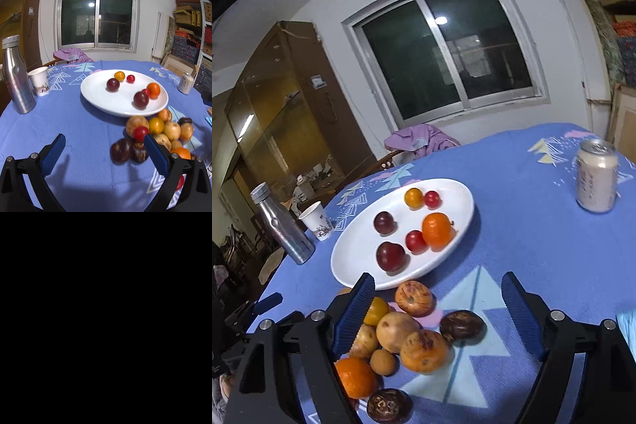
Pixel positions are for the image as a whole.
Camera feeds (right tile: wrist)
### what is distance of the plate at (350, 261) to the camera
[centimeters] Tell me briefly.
The distance from the camera to the plate at (350, 261) is 32.9 cm.

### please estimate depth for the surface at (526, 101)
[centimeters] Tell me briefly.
The surface at (526, 101) is at a depth of 108.2 cm.

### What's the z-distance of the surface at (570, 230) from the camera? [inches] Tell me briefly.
The z-distance from the camera to the surface at (570, 230) is 8.2 in.

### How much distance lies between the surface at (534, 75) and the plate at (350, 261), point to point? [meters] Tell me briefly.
The plate at (350, 261) lies at a distance from the surface at (534, 75) of about 1.508 m.

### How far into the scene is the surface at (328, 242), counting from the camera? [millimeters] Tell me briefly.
The surface at (328, 242) appears at a camera distance of 456 mm.

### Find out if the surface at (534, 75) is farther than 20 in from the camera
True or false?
True

